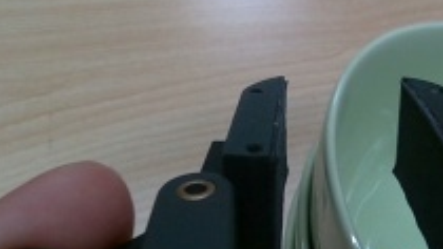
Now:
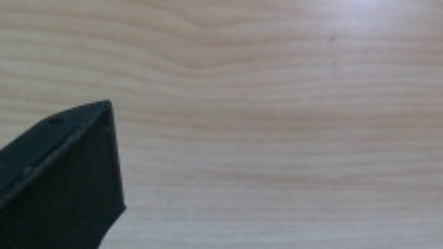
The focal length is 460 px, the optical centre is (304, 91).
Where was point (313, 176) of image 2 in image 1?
out of view
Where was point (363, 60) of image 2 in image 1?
[82, 127]
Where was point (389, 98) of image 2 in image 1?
[103, 160]
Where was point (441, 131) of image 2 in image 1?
[152, 180]
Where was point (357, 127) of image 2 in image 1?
hidden
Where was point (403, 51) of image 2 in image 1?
[124, 107]
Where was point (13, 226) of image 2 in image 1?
on the gripper
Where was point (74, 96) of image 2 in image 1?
out of view
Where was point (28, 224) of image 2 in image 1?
on the gripper
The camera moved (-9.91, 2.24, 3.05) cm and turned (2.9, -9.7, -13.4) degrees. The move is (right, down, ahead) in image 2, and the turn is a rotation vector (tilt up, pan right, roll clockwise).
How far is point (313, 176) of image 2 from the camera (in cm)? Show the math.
In image 1: out of view, so can't triangulate
Depth by eye ≈ 16.6 cm
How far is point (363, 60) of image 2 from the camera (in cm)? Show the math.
In image 1: (82, 127)
Lens distortion: small
Corrected for the turn = (82, 127) rotated by (-2.9, 9.7, 13.4) degrees = (166, 107)
Disparity in x = 166 − 363 = -197 px
Pixels from centre = 166 − 304 = -138 px
Depth = (focal length × move right − pixels from centre × move ahead) / disparity = (460 × (-9.91) − (-138) × 3.05) / (-197) = (-4558.6 − (-420.9)) / (-197) = -4137.7 / (-197) = 21.0 cm
